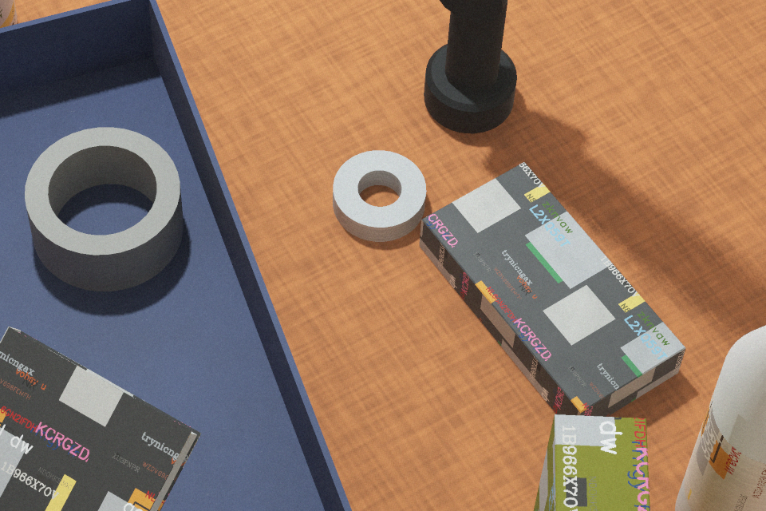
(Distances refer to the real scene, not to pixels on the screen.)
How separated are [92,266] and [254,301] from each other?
11.6 centimetres

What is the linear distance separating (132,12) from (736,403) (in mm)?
565

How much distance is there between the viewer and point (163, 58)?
152.9cm

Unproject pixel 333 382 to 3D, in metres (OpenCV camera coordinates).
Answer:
(-0.034, 0.088, 1.432)

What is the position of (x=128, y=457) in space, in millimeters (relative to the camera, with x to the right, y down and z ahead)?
(-151, 119, 1227)

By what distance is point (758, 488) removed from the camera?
1268 millimetres

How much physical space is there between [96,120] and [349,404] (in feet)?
0.993

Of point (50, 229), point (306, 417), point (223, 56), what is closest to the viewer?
point (306, 417)

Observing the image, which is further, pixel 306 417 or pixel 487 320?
pixel 487 320

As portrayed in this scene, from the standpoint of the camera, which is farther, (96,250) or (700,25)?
(700,25)

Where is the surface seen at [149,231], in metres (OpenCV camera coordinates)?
(-0.162, -0.016, 1.433)

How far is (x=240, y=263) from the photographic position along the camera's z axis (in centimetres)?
143.7

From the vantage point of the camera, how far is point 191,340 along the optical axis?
1.443m

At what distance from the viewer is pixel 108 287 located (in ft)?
4.781

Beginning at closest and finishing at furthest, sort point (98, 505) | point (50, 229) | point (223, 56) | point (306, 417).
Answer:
point (98, 505) < point (306, 417) < point (50, 229) < point (223, 56)

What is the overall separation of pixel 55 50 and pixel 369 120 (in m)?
0.238

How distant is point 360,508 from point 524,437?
0.125 meters

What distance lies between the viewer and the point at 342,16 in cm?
160.6

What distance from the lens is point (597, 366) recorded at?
4.608 feet

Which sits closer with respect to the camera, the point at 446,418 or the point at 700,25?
the point at 446,418

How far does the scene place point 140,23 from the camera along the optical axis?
1.537 metres

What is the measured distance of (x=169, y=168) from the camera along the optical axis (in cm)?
146.2

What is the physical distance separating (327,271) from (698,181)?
286 millimetres
